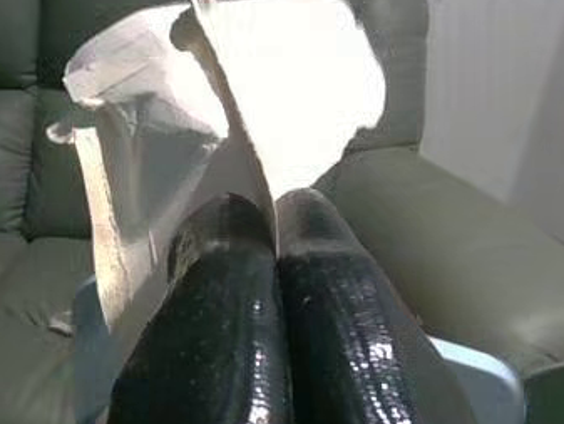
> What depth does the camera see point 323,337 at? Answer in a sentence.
I'd estimate 2.5 inches.
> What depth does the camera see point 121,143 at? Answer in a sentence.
I'd estimate 5.2 inches.
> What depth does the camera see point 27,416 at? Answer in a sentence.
I'd estimate 26.3 inches.
